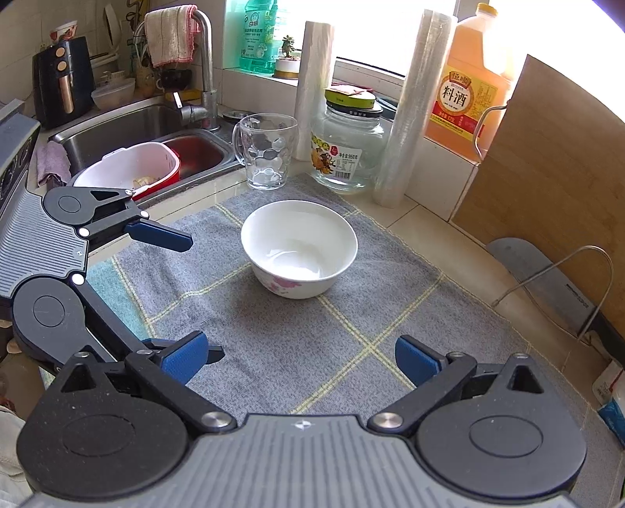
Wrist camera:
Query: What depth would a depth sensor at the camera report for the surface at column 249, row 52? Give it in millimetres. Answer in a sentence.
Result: The camera's distance to the surface at column 249, row 52 comes out to 571mm.
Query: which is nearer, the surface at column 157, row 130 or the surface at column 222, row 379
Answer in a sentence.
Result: Measured from the camera, the closer of the surface at column 157, row 130 and the surface at column 222, row 379 is the surface at column 222, row 379.
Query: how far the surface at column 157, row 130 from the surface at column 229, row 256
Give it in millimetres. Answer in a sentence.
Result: The distance from the surface at column 157, row 130 to the surface at column 229, row 256 is 746mm.
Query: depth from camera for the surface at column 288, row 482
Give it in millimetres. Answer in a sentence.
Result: In this image, the depth of the surface at column 288, row 482 is roughly 36mm.
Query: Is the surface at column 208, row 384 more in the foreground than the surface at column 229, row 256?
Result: yes
